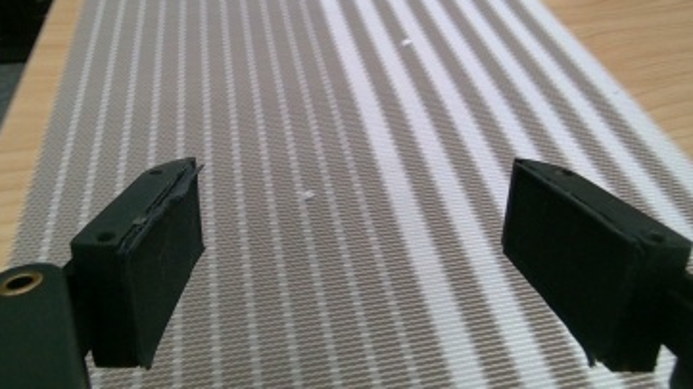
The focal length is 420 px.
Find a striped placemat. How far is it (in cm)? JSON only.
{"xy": [313, 85], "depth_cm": 22.2}
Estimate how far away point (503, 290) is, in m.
0.156
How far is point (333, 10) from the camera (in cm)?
26.6
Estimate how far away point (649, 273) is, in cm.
6.4
